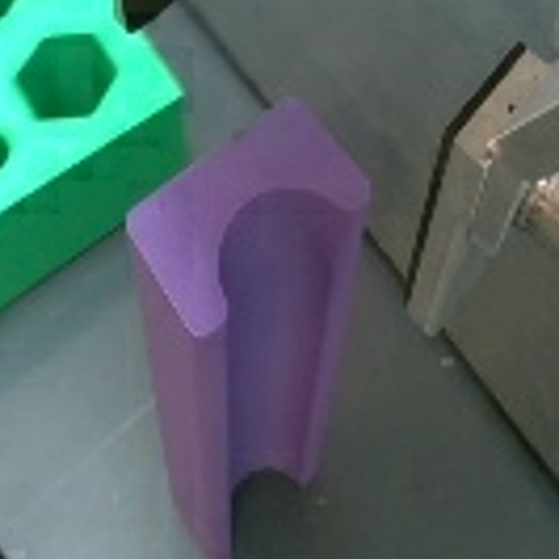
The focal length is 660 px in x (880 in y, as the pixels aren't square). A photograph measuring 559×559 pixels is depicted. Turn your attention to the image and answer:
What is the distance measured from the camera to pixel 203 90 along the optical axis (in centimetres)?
40.0

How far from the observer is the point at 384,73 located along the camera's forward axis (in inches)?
13.57

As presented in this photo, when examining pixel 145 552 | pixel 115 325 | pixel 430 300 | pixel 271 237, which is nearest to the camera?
pixel 430 300

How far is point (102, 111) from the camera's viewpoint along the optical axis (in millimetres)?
320

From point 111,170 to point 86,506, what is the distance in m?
0.122

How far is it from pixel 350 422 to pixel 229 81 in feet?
0.597

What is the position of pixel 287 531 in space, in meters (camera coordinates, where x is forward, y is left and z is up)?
(0.290, -0.003, -0.082)

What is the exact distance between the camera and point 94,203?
0.330 m

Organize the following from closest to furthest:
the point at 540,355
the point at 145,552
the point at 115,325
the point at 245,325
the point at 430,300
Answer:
1. the point at 430,300
2. the point at 245,325
3. the point at 145,552
4. the point at 540,355
5. the point at 115,325

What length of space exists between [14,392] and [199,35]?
20.9cm

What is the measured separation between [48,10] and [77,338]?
0.139 m

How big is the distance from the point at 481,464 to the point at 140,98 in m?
0.210

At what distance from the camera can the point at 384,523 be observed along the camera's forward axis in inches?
11.57

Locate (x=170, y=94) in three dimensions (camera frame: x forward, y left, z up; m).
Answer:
(0.328, 0.056, 0.070)

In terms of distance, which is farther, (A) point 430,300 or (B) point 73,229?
(B) point 73,229

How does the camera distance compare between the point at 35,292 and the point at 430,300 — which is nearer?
the point at 430,300

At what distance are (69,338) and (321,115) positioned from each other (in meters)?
0.163

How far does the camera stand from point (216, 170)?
0.177m

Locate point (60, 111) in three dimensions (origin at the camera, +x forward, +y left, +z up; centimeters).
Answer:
(37.1, 12.6, 7.3)

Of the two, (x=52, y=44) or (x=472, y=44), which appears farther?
(x=52, y=44)

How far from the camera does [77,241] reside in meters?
0.336

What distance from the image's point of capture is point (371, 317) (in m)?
0.338

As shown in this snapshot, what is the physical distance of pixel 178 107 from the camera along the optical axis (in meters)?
0.331
